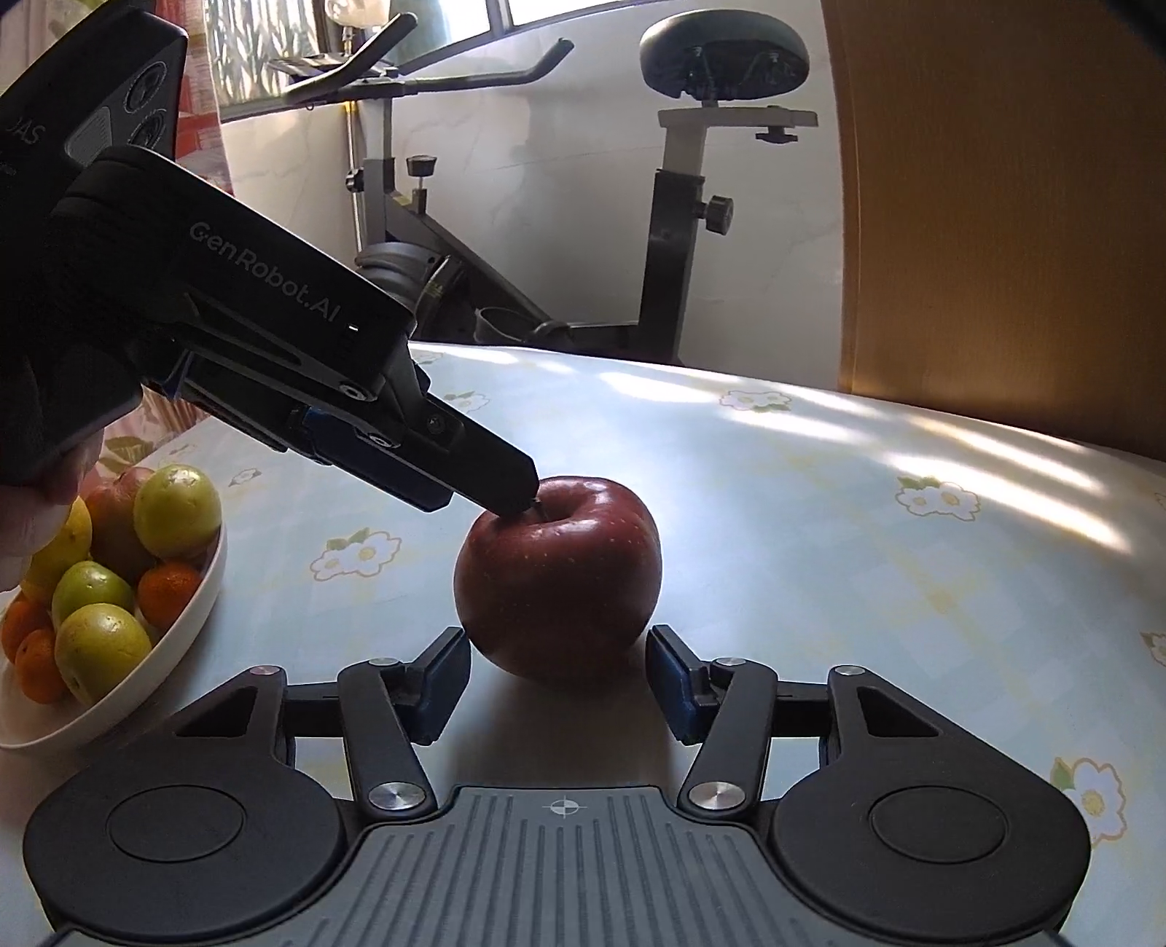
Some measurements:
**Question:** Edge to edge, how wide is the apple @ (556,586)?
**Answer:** roughly 2.0 inches

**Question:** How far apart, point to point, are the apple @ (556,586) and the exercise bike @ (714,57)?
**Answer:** roughly 24.6 inches

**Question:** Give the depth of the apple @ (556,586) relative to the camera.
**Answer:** roughly 4.7 inches

